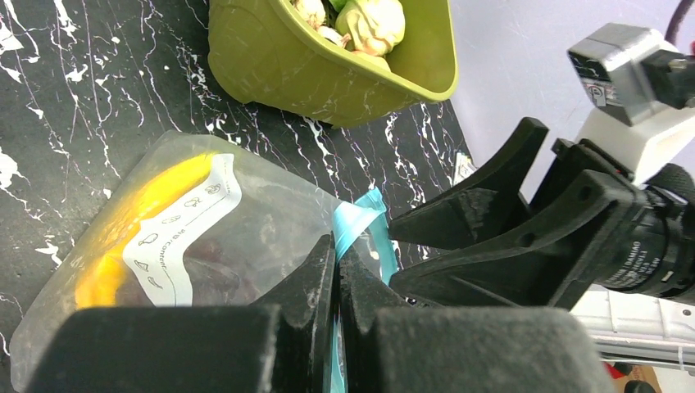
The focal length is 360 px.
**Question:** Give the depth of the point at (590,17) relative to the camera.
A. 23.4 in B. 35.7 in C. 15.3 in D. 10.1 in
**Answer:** A

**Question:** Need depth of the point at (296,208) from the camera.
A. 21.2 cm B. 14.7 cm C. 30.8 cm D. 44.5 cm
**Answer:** D

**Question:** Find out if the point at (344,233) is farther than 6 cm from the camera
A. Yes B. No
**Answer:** A

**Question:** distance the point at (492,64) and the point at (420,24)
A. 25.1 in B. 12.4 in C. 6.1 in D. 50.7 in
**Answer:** B

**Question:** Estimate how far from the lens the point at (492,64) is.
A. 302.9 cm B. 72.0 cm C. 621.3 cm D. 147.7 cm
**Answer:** B

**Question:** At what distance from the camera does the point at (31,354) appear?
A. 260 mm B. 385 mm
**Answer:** A

